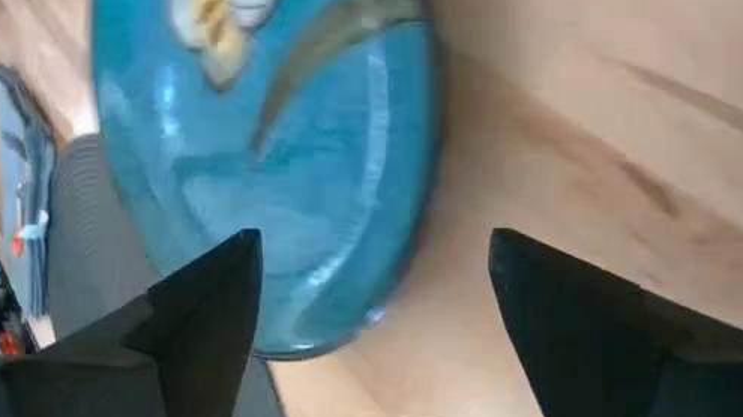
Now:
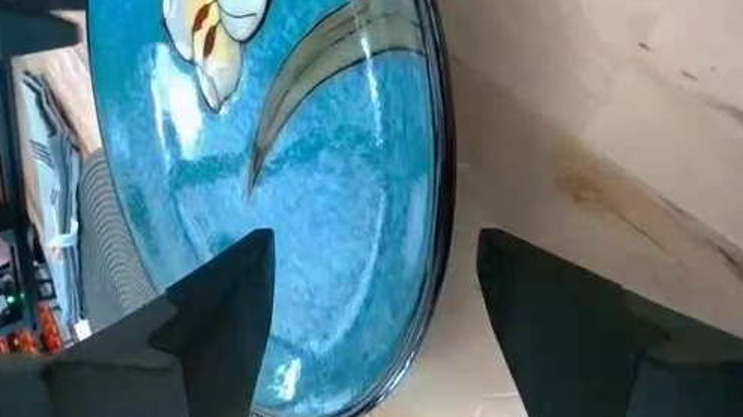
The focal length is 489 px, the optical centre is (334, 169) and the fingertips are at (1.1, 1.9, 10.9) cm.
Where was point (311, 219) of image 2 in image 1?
[308, 197]
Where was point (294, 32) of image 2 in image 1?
[302, 19]
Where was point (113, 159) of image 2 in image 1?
[114, 139]
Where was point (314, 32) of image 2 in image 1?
[320, 18]
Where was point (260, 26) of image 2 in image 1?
[270, 15]
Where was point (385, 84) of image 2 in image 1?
[385, 59]
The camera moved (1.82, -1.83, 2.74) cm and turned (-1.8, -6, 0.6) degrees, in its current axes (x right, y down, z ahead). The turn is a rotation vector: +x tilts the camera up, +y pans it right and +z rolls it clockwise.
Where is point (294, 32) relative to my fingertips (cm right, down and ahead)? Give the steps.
In image 1: (302, 19)
Lens distortion: small
Without the rotation = (302, 19) rotated by (1.8, 6, -0.6) degrees = (352, 2)
Shift in x = 352 − 294 = 58 px
Pixels from centre = 352 − 334 = 18 px
Depth = (focal length × move right − pixels from centre × move ahead) / shift = (489 × 1.82 − 18 × 2.74) / 58 = (889.98 − 49.32) / 58 = 840.66 / 58 = 14.5 cm
Right of the camera = (x − centre x) × depth / focal length = (294 − 334) × 14.5 / 489 = -1.2 cm
Down from the camera = (y − centre y) × depth / focal length = (32 − 169) × 14.5 / 489 = -4.1 cm
From the fingertips = (right, down, depth) − fingertips = (-1.2, -4.1, 14.5) − (1.1, 1.9, 10.9) = (-2.3, -6.0, 3.6) cm
Between the fingers? no
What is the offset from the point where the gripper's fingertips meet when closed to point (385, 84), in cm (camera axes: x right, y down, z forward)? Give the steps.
In image 1: (385, 59)
Lens distortion: small
Without the rotation = (385, 59) rotated by (1.8, 6, -0.6) degrees = (437, 40)
Shift in x = 437 − 385 = 52 px
Pixels from centre = 437 − 334 = 103 px
Depth = (focal length × move right − pixels from centre × move ahead) / shift = (489 × 1.82 − 103 × 2.74) / 52 = (889.98 − 282.22) / 52 = 607.76 / 52 = 11.7 cm
Right of the camera = (x − centre x) × depth / focal length = (385 − 334) × 11.7 / 489 = 1.2 cm
Down from the camera = (y − centre y) × depth / focal length = (84 − 169) × 11.7 / 489 = -2.0 cm
From the fingertips = (right, down, depth) − fingertips = (1.2, -2.0, 11.7) − (1.1, 1.9, 10.9) = (0.1, -3.9, 0.8) cm
Between the fingers? no
